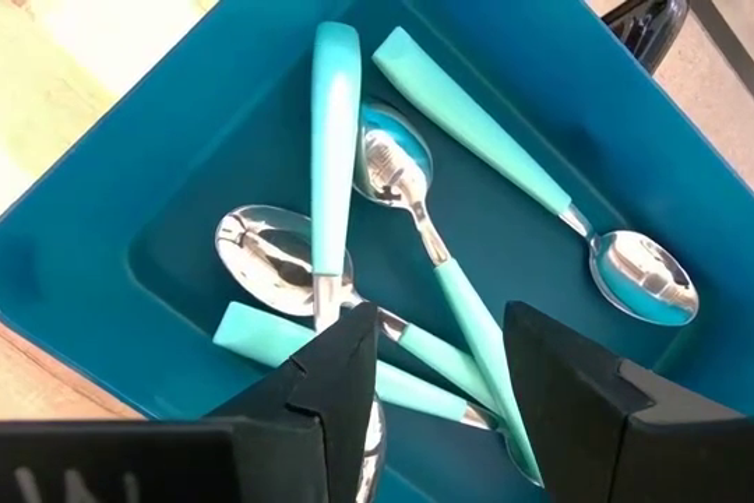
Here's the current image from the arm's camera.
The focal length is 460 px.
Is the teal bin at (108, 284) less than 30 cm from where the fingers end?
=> yes
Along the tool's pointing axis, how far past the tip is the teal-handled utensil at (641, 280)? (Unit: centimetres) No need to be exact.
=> ~10 cm
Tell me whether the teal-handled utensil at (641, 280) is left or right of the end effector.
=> right
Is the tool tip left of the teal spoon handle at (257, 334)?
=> no
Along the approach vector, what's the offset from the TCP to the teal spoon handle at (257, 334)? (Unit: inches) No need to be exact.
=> ~2 in
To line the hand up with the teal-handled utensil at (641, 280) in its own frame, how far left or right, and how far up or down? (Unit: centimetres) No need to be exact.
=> right 10 cm and down 3 cm
